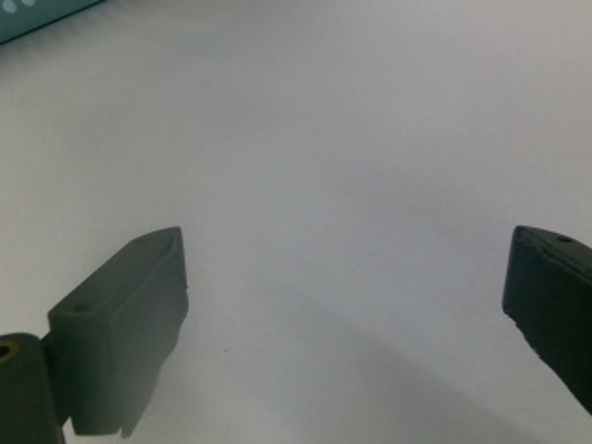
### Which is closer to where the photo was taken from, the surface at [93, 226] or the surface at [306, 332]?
surface at [306, 332]

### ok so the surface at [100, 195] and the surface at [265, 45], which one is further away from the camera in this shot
surface at [265, 45]

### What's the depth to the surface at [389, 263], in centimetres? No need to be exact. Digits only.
17

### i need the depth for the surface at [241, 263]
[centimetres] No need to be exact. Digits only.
18

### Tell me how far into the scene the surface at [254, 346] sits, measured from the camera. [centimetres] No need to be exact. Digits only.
15

